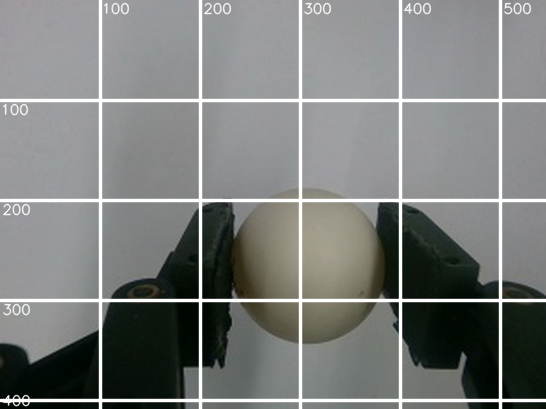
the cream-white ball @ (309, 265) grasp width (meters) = 0.034
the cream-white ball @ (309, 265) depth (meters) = 0.076
